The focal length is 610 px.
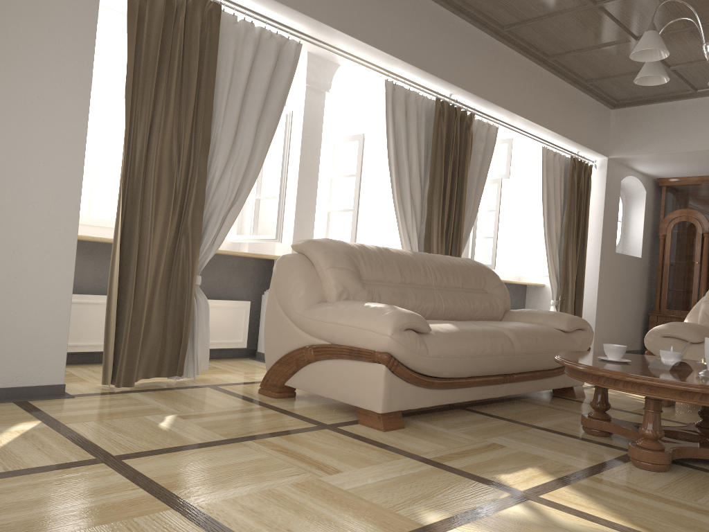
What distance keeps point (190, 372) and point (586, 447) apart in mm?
2195

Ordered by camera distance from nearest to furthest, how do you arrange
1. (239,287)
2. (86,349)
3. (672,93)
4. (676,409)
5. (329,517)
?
(329,517) → (86,349) → (676,409) → (239,287) → (672,93)

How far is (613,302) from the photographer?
24.1 ft

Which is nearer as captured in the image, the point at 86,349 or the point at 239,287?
the point at 86,349

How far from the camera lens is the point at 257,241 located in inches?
175

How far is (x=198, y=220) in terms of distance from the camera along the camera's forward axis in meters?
3.52

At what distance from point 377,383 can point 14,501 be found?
5.03ft

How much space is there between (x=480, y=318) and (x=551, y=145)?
3.04 m

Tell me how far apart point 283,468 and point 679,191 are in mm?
7374

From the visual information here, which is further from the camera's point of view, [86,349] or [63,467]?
[86,349]

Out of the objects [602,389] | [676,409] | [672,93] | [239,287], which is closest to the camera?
[602,389]

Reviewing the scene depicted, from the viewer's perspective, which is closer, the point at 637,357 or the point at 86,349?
the point at 637,357

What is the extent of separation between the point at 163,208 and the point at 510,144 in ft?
13.0

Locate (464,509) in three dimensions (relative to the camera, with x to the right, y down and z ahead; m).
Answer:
(0.34, 0.75, 1.89)

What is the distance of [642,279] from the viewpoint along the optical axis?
7946 millimetres

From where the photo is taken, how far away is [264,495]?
187cm

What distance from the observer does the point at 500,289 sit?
173 inches

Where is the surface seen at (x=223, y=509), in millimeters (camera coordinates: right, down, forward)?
(-368, 686, 1732)

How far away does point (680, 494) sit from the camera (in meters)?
2.22

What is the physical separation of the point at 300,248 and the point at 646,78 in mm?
2048

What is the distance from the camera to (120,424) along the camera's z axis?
252 cm

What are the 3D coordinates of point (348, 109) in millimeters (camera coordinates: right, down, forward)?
(-49, -1300, 5114)

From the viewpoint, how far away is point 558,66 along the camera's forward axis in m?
5.92
